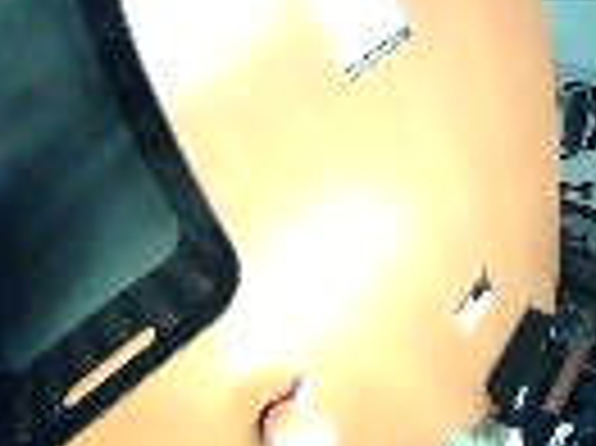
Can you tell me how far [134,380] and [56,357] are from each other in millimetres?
125

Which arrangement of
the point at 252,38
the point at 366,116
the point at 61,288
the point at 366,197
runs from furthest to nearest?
1. the point at 366,197
2. the point at 366,116
3. the point at 252,38
4. the point at 61,288

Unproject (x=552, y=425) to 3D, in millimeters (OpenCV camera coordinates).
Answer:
(1216, 976, 1164)

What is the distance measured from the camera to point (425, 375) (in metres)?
0.794

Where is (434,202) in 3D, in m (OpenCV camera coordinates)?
(0.266, -0.045, 0.635)

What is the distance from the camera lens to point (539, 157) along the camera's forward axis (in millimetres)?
905

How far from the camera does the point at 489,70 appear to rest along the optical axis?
647 millimetres

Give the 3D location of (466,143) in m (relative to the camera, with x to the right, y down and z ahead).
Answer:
(0.346, -0.176, 0.653)

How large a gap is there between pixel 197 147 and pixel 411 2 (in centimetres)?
41.5

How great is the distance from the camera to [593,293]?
4.421 feet

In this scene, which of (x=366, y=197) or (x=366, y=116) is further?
(x=366, y=197)

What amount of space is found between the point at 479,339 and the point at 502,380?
1.024ft

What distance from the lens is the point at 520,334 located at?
3.725 feet

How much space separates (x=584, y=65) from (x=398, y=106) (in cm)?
273.1

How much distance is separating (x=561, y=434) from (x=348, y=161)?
1820mm

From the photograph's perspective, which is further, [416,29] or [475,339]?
[475,339]

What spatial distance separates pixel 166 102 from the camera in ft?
1.136

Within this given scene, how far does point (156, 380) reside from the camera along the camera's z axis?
398 mm

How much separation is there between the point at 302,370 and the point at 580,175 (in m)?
3.490

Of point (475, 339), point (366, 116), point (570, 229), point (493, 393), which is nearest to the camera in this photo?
point (366, 116)

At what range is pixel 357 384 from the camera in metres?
0.632

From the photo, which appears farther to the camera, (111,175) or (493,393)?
(493,393)

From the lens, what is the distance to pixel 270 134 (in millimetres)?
421
